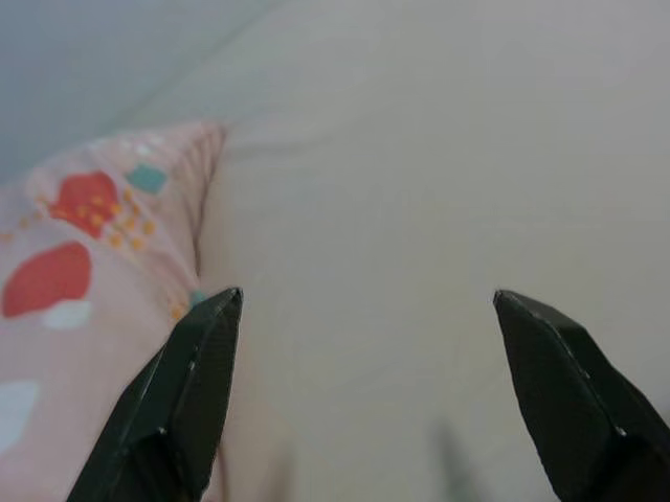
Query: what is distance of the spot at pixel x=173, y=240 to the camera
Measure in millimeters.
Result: It's 342 mm away.
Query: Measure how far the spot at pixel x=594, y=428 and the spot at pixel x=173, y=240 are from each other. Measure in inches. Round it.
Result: About 13 in, straight-line.
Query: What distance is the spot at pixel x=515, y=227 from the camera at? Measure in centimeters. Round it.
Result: I'd estimate 24 cm.
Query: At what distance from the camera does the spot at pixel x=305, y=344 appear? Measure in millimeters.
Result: Depth: 271 mm.
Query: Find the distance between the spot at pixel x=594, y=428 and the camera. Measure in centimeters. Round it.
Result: Looks like 7 cm.
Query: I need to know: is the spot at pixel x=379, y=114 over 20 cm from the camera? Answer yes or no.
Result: Yes
